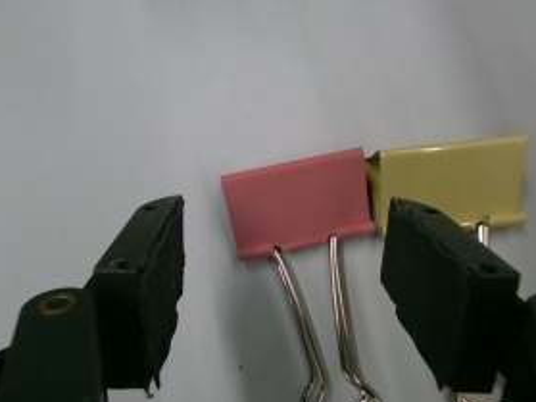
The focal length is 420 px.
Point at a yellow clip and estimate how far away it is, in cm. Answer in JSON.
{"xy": [463, 175], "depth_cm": 11.8}
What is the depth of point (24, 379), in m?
0.050
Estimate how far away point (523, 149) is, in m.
0.116
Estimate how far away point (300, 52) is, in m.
0.157
